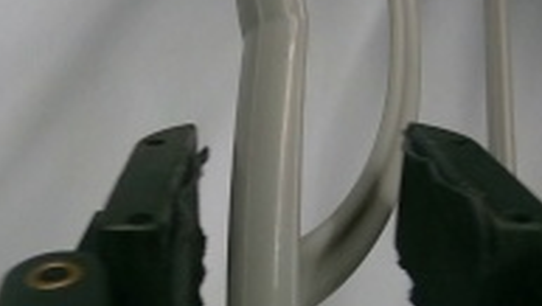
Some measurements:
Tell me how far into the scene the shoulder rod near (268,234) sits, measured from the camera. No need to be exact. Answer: 0.09 metres
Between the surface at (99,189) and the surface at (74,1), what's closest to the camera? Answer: The surface at (99,189)
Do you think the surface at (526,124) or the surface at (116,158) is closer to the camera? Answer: The surface at (116,158)
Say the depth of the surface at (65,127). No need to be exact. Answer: 0.23 metres
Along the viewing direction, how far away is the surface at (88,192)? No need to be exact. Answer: 0.22 metres
